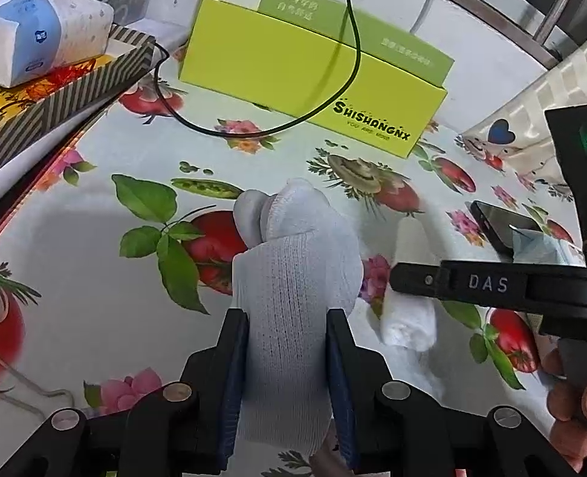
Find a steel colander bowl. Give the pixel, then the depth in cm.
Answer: The camera can't see the steel colander bowl from here.
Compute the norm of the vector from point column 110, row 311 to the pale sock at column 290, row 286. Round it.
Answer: A string stretched from point column 110, row 311 to the pale sock at column 290, row 286 would measure 10 cm.
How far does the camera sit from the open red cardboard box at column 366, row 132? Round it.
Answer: There isn't an open red cardboard box in this view.
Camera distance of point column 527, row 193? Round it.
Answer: Point column 527, row 193 has a depth from the camera of 52 cm.
